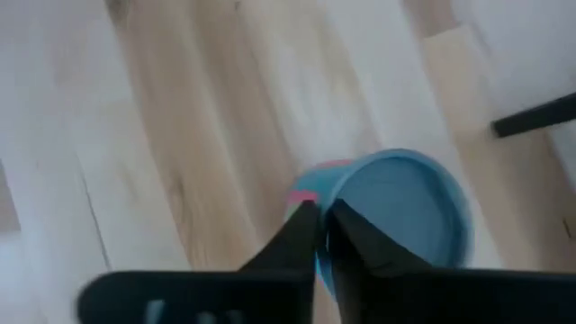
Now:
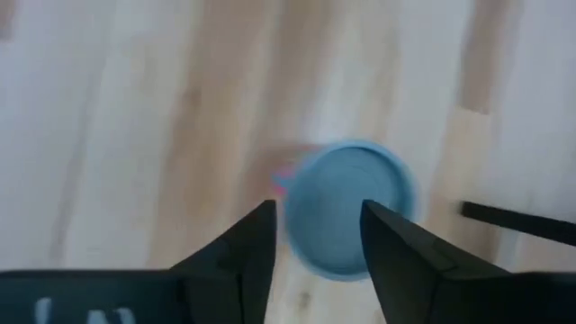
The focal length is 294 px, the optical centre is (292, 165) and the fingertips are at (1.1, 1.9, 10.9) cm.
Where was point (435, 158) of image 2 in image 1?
[434, 106]
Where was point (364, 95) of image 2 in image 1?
[328, 91]
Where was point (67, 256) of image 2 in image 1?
out of view
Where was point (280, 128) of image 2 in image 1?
[267, 163]
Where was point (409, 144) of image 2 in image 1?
[399, 106]
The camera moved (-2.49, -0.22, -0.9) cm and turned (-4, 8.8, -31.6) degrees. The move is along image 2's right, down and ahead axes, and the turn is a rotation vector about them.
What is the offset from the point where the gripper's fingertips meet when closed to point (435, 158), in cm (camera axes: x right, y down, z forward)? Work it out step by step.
Same point in image 1: (434, 106)
Lens distortion: small
Corrected for the turn = (434, 106) rotated by (4, -8.8, 31.6) degrees = (399, 157)
Shift in x = 399 - 435 = -36 px
Pixels from centre = 399 - 292 = 107 px
Depth = (focal length × move right - pixels from centre × move ahead) / shift = (294 × (-2.49) - 107 × (-0.9)) / (-36) = (-732.06 - (-96.3)) / (-36) = -635.76 / (-36) = 17.7 cm
Right of the camera = (x - centre x) × depth / focal length = (435 - 292) × 17.7 / 294 = 8.6 cm
Down from the camera = (y - centre y) × depth / focal length = (158 - 165) × 17.7 / 294 = -0.4 cm
From the fingertips = (right, down, depth) - fingertips = (8.6, -0.4, 17.7) - (1.1, 1.9, 10.9) = (7.5, -2.3, 6.8) cm
Between the fingers? no
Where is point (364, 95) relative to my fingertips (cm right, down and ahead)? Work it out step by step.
Same point in image 1: (328, 91)
Lens distortion: small
Corrected for the turn = (328, 91) rotated by (4, -8.8, 31.6) degrees = (324, 89)
Shift in x = 324 - 364 = -40 px
Pixels from centre = 324 - 292 = 32 px
Depth = (focal length × move right - pixels from centre × move ahead) / shift = (294 × (-2.49) - 32 × (-0.9)) / (-40) = (-732.06 - (-28.8)) / (-40) = -703.26 / (-40) = 17.6 cm
Right of the camera = (x - centre x) × depth / focal length = (364 - 292) × 17.6 / 294 = 4.3 cm
Down from the camera = (y - centre y) × depth / focal length = (95 - 165) × 17.6 / 294 = -4.2 cm
From the fingertips = (right, down, depth) - fingertips = (4.3, -4.2, 17.6) - (1.1, 1.9, 10.9) = (3.2, -6.1, 6.7) cm
Between the fingers? no
